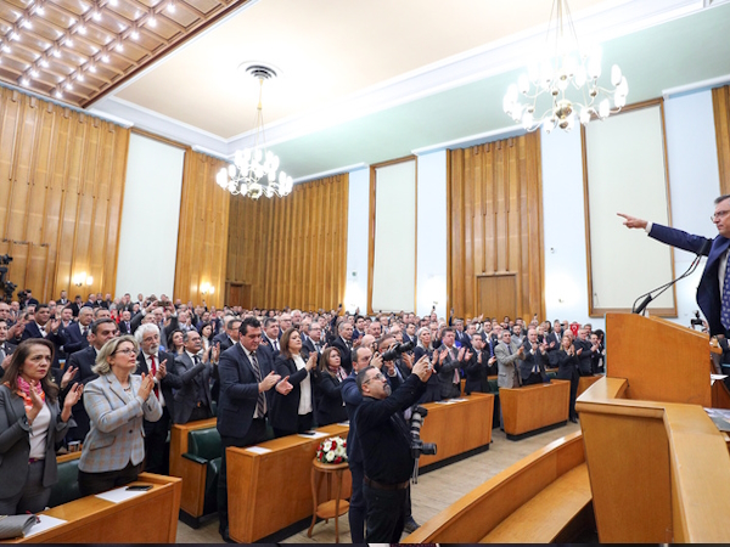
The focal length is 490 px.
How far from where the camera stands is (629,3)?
24.4ft

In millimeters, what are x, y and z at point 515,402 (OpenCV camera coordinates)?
(1707, 1470, 5533)

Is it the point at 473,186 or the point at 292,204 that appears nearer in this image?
the point at 473,186

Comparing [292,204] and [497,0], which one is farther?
[292,204]

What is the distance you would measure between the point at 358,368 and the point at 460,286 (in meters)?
9.11

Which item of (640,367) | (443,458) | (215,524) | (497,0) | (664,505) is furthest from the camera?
(497,0)

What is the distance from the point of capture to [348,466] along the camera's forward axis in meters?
2.99

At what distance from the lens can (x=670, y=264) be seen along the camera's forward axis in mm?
9217

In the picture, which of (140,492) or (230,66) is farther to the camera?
(230,66)

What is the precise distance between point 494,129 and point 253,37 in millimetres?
5665

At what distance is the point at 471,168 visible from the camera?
12087 mm

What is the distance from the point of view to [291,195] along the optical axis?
16041mm

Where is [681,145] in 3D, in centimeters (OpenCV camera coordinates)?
(603, -244, 919)

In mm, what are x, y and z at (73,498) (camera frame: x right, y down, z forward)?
(-1536, 1191, 2638)

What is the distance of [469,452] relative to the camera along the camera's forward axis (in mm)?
4903

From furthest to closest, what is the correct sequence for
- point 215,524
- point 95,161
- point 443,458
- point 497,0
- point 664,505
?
point 95,161, point 497,0, point 443,458, point 215,524, point 664,505

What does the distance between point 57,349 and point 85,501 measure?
416 cm

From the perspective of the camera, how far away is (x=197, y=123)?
12.7 metres

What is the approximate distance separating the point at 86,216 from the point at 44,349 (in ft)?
32.9

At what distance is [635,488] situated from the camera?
1.42m

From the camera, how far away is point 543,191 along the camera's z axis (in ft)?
35.6

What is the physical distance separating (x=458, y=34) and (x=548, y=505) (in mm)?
8223

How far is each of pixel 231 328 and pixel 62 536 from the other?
99.1 inches
